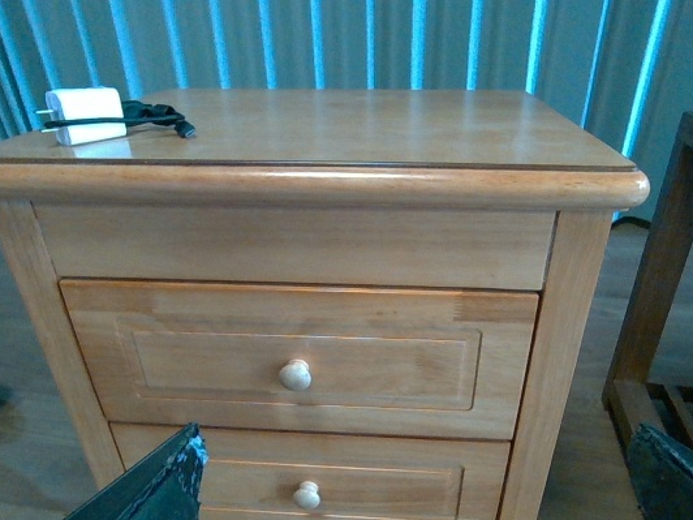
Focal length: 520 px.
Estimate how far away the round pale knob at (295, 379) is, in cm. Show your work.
Physical size ≈ 2.6 cm
Edge pixels: (295, 359), (295, 391)
Size in pixels = 391 - 359 = 32 px
Depth = focal length * physical size / size in pixels = 520 * 2.6 / 32 = 42.2 cm
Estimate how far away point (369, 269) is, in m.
0.376
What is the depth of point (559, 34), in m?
1.361
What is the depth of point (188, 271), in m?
0.388
